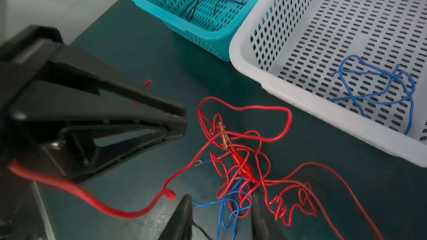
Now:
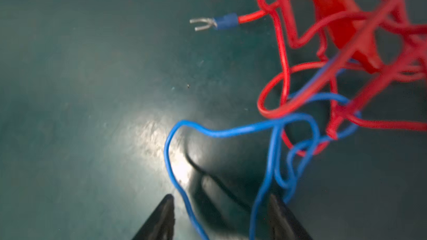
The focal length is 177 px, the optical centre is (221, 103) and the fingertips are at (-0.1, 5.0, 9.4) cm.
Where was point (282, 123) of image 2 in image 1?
[224, 200]
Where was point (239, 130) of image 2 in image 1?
[209, 203]
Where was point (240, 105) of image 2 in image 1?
[209, 195]
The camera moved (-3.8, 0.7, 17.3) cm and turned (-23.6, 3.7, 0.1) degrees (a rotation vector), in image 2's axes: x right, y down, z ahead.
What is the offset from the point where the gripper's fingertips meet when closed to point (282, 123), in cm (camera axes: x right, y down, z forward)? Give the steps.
Match in image 1: (224, 200)
Lens distortion: small
Without the rotation = (224, 200) rotated by (23.6, -3.7, -0.1) degrees = (213, 119)
Disparity in x = 213 - 282 = -69 px
Pixels from centre = 213 - 221 = -8 px
Depth = (focal length * move right - pixels from centre * move ahead) / disparity = (177 * (-3.8) - (-8) * 17.3) / (-69) = (-672.6 - (-138.4)) / (-69) = -534.2 / (-69) = 7.7 cm
Right of the camera = (x - centre x) * depth / focal length = (282 - 221) * 7.7 / 177 = 2.7 cm
Down from the camera = (y - centre y) * depth / focal length = (123 - 103) * 7.7 / 177 = 0.9 cm
Offset = (right, down, depth) - fingertips = (2.7, 0.9, 7.7) - (-0.1, 5.0, 9.4) = (2.8, -4.1, -1.7) cm
Would closing now pinch that exact spot? no
